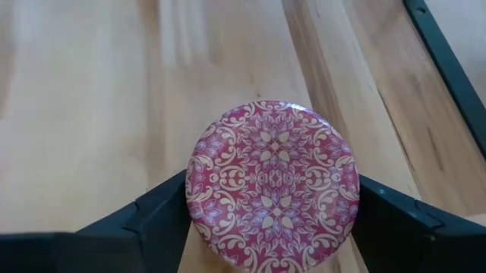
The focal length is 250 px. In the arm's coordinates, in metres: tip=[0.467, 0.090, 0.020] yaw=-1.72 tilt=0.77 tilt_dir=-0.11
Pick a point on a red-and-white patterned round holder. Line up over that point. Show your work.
Red-and-white patterned round holder: at (272, 183)
Spot straight below the gripper: (271, 179)
Gap right in the image ≈ -0.001 m
Gap up in the image ≈ -0.006 m
Image right, in the arm's axes = (cos(yaw), sin(yaw)) = (cos(-1.72), sin(-1.72)) = (-0.149, -0.989)
Image up, in the arm's axes = (-sin(yaw), cos(yaw)) = (0.989, -0.149)
Move = gap right × image right + gap up × image up = -0.001 × (-0.149, -0.989) + (-0.006) × (0.989, -0.149) = (-0.006, 0.002) m
New position = tip + move = (0.467, 0.090) + (-0.006, 0.002) = (0.461, 0.092) m
Length of the move = √((-0.006)² + 0.002²) = 0.006 m
Lined up before moving (within 0.02 m)? 0.006 < 0.02, so yes
